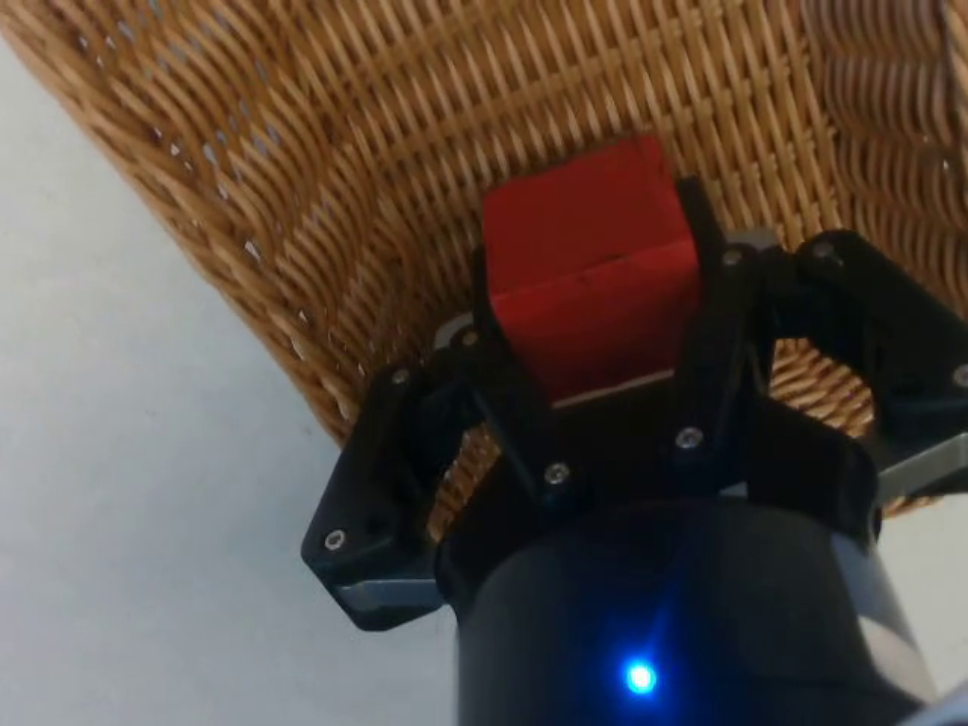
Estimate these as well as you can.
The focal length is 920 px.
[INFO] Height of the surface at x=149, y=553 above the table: 0.0 cm
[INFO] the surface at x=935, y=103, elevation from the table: 5.5 cm
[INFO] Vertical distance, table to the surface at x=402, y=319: 3.0 cm
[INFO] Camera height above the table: 25.1 cm
